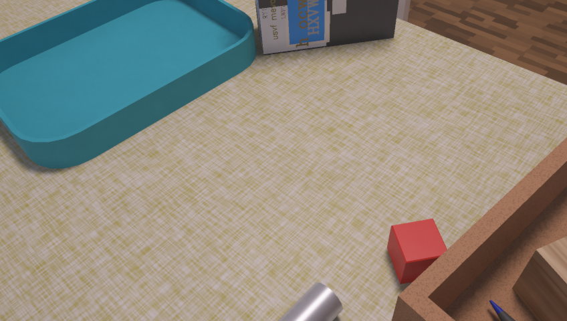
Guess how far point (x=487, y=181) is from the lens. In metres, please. 0.425 m
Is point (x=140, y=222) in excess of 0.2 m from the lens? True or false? true
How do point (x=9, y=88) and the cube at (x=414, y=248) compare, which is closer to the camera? the cube at (x=414, y=248)
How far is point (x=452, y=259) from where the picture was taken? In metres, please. 0.292 m
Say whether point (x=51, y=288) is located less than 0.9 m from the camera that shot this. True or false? true
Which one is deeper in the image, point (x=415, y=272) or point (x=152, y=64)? point (x=152, y=64)
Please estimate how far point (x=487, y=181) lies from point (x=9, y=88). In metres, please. 0.510 m
